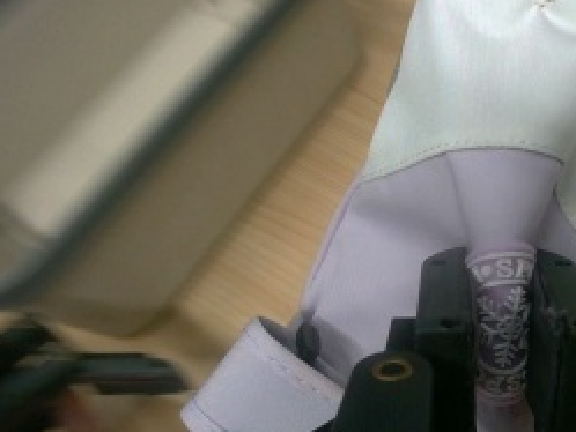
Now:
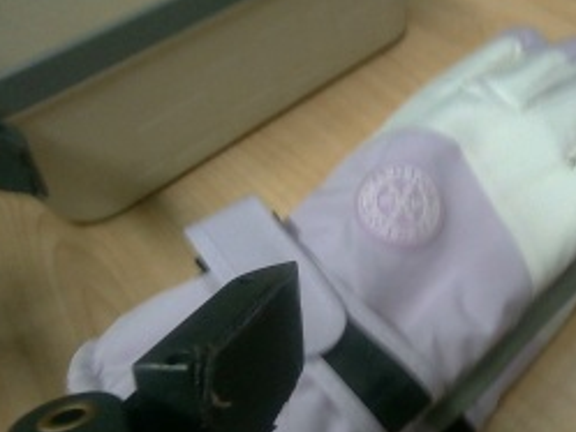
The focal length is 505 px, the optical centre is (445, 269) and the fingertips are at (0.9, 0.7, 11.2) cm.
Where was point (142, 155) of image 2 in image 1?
[164, 263]
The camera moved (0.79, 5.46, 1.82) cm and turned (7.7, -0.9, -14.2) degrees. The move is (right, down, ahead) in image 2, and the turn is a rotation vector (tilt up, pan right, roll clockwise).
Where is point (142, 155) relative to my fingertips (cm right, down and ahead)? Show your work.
Match in image 1: (164, 263)
Lens distortion: small
Without the rotation = (164, 263) rotated by (-7.7, 0.9, 14.2) degrees = (176, 263)
Disparity in y = 263 - 155 = 108 px
Pixels from centre = 263 - 269 = -6 px
Depth = (focal length * move down - pixels from centre * move ahead) / disparity = (505 * 5.46 - (-6) * 1.82) / 108 = (2757.3 - (-10.92)) / 108 = 2768.22 / 108 = 25.6 cm
Right of the camera = (x - centre x) * depth / focal length = (142 - 445) * 25.6 / 505 = -15.4 cm
Down from the camera = (y - centre y) * depth / focal length = (155 - 269) * 25.6 / 505 = -5.8 cm
From the fingertips = (right, down, depth) - fingertips = (-15.4, -5.8, 25.6) - (0.9, 0.7, 11.2) = (-16.3, -6.5, 14.4) cm
Between the fingers? no
